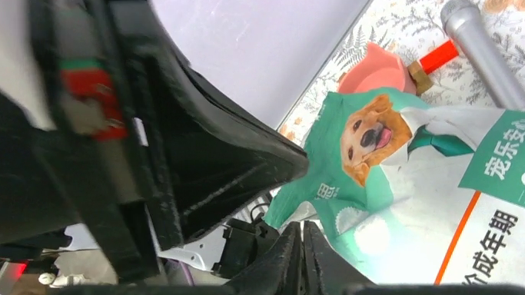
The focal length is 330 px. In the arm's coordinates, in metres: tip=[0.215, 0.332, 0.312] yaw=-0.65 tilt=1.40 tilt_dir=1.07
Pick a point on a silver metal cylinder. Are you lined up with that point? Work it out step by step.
Silver metal cylinder: pixel (466, 33)
Spot straight below the gripper: (301, 228)
Offset right in the picture ≈ 0.056 m
Offset up in the picture ≈ 0.329 m
Picture right, in the arm's axes = (cos(yaw), sin(yaw)) = (cos(-0.65), sin(-0.65)) = (0.796, -0.605)
Picture up, in the arm's axes = (-sin(yaw), cos(yaw)) = (0.605, 0.796)
Move = offset right × picture right + offset up × picture up = 0.056 × (0.796, -0.605) + 0.329 × (0.605, 0.796) = (0.244, 0.228) m
Goal = tip + move = (0.215, 0.332) + (0.244, 0.228) = (0.459, 0.560) m
Distance to move = √(0.244² + 0.228²) = 0.334 m
Lined up (within 0.02 m)? 0.334 ≥ 0.02, so no
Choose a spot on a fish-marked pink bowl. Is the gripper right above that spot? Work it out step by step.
Fish-marked pink bowl: pixel (380, 71)
Spot straight below the gripper: (301, 228)
Offset right in the picture ≈ -0.073 m (measured parallel to the ground, though from here the point appears right of the landing spot)
Offset up in the picture ≈ 0.350 m
Picture right, in the arm's axes = (cos(yaw), sin(yaw)) = (cos(-0.65), sin(-0.65)) = (0.796, -0.605)
Picture up, in the arm's axes = (-sin(yaw), cos(yaw)) = (0.605, 0.796)
Move = offset right × picture right + offset up × picture up = -0.073 × (0.796, -0.605) + 0.350 × (0.605, 0.796) = (0.154, 0.323) m
Goal = tip + move = (0.215, 0.332) + (0.154, 0.323) = (0.369, 0.655) m
Distance to move = √(0.154² + 0.323²) = 0.358 m
Lined up (within 0.02 m)? 0.358 ≥ 0.02, so no
